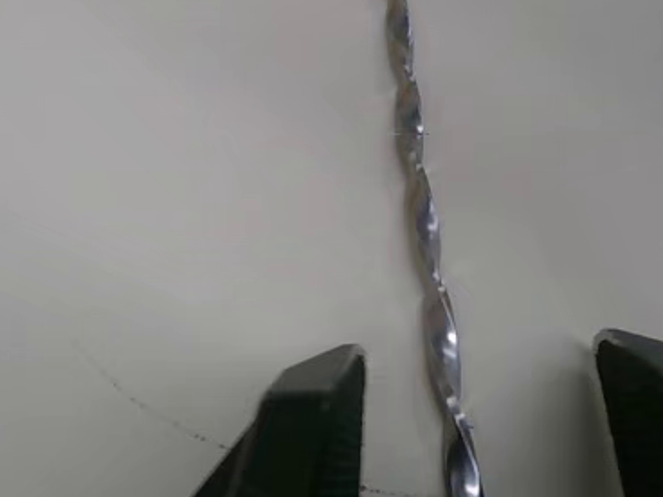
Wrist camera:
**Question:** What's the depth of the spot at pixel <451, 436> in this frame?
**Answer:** 0.098 m

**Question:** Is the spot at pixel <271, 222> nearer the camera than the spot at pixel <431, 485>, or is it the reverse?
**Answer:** The spot at pixel <431, 485>

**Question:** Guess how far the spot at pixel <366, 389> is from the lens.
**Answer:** 0.103 m

